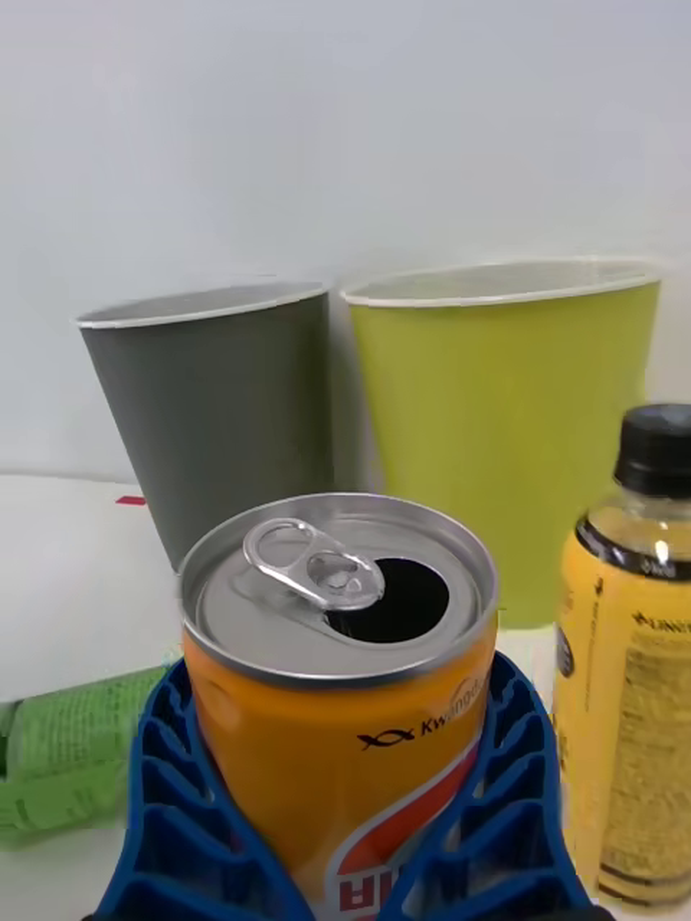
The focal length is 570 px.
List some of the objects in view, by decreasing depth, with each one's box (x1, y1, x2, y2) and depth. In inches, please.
1. dark gray paper cup: [76, 282, 334, 568]; 15.4 in
2. yellow-green paper cup: [343, 258, 659, 627]; 12.3 in
3. yellow plastic bottle: [554, 404, 691, 909]; 7.4 in

